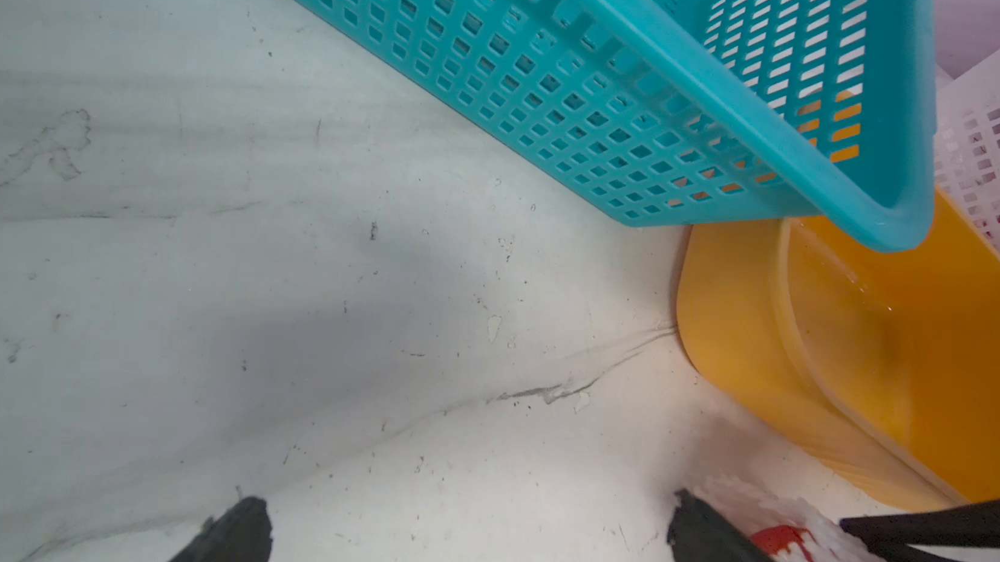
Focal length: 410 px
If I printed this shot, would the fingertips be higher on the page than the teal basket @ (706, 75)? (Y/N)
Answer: N.
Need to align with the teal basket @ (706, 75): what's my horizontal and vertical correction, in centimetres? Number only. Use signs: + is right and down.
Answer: 5.7, -8.7
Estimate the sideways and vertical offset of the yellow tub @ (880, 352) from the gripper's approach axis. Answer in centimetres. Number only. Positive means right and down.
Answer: 29.1, 8.2
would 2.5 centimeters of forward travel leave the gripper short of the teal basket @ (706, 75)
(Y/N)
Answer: Y.
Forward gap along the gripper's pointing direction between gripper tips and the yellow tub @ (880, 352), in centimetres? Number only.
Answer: 18.1
